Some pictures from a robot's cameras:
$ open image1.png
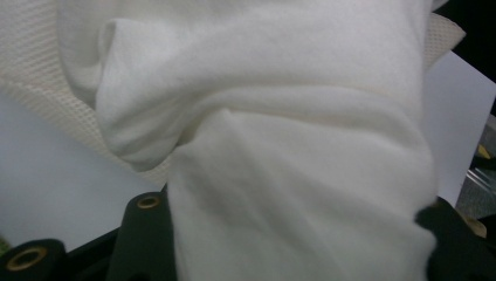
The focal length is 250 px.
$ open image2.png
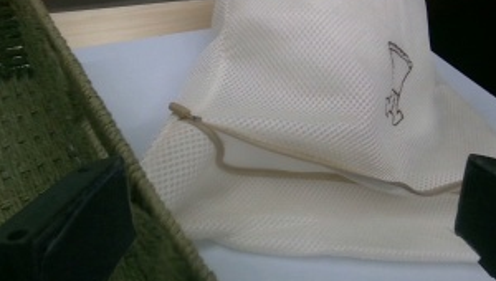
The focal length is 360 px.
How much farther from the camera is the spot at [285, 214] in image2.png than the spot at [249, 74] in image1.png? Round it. 21 cm
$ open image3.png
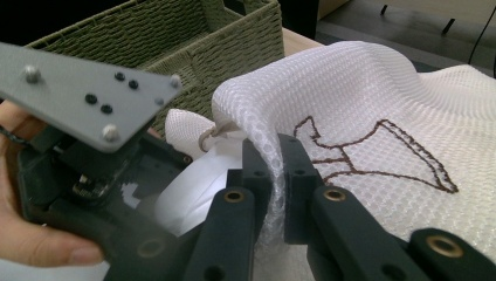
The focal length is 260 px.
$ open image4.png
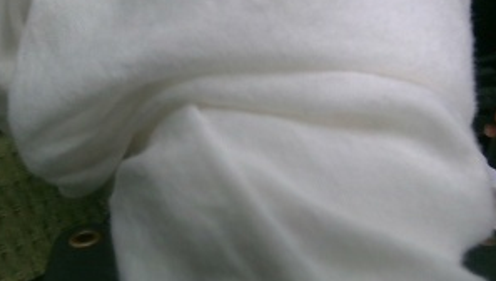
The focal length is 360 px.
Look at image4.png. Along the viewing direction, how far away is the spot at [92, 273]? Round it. approx. 6 cm
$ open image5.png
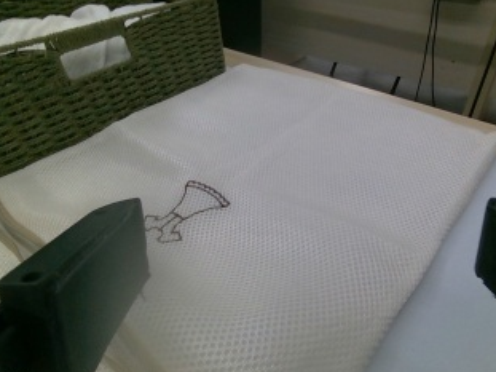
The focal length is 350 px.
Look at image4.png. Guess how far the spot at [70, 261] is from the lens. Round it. approx. 7 cm
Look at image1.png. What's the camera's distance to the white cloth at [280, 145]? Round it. approx. 7 cm
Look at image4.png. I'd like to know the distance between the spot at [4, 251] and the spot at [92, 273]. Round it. approx. 26 cm
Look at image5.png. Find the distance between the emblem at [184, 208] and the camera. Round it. approx. 32 cm
